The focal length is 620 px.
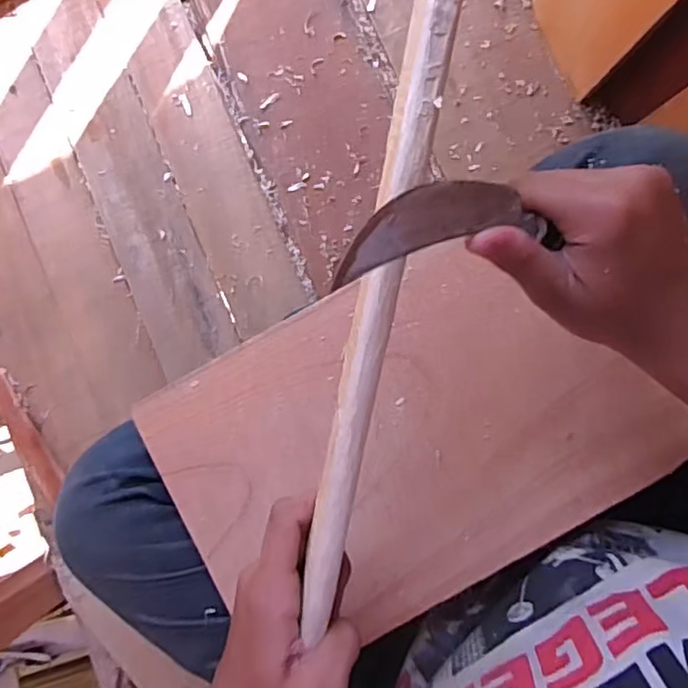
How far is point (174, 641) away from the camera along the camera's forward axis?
1.537ft

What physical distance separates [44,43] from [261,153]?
289 millimetres

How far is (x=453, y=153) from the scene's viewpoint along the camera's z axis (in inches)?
24.91

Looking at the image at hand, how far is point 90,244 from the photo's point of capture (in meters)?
0.667

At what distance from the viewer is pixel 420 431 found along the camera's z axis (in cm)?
41.9

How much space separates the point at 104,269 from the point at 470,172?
41.2 cm

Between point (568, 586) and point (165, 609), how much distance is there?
270 mm

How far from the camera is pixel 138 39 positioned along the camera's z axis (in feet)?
2.117

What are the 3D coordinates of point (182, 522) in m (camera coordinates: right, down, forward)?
(-0.110, 0.117, 0.428)

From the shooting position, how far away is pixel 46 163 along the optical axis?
67.0cm

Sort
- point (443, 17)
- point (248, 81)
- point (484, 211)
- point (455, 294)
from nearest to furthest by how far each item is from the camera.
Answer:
point (443, 17), point (484, 211), point (455, 294), point (248, 81)

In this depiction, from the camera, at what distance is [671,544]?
435mm

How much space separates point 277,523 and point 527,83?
0.514 meters

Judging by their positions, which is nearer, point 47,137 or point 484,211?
point 484,211

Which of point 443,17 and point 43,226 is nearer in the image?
point 443,17

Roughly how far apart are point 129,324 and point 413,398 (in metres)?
0.384

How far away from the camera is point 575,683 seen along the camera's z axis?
33.6 cm

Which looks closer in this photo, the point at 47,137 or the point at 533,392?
the point at 533,392

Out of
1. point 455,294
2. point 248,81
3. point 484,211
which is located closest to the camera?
point 484,211

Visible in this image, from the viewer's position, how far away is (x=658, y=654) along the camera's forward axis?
314 mm

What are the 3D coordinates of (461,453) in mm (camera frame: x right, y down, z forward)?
(75, 68, 419)

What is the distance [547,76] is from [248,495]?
0.506 meters

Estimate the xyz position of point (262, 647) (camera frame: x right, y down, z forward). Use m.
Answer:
(-0.041, 0.144, 0.318)
